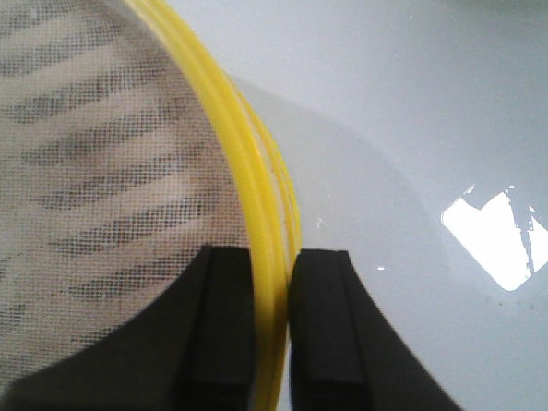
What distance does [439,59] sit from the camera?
9.09 inches

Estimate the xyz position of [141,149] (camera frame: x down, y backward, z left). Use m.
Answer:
(-0.019, -0.152, 0.044)

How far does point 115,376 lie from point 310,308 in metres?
0.038

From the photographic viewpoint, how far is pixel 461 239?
0.232 m

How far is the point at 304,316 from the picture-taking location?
8.8cm

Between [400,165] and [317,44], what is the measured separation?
0.077 m

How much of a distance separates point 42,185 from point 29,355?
0.056 metres

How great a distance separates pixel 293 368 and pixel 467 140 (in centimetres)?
18.7

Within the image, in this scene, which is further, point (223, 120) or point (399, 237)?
point (399, 237)

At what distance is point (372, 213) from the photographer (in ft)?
0.770

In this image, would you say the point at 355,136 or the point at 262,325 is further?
the point at 355,136

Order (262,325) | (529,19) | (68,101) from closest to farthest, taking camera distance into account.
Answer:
(262,325), (68,101), (529,19)

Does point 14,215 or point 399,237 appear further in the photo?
point 399,237

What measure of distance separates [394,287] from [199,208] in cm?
12.8

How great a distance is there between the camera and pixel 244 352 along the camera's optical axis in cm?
7.9

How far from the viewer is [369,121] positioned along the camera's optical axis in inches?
9.20

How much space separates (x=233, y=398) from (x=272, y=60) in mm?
195

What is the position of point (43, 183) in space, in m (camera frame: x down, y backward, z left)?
(-0.008, -0.157, 0.079)

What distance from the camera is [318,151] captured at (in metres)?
0.236

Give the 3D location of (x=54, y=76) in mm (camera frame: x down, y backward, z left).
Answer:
(-44, -152, 74)

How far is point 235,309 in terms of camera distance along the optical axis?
9.0cm

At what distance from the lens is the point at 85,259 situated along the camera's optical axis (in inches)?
6.08

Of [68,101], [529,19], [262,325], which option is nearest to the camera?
[262,325]
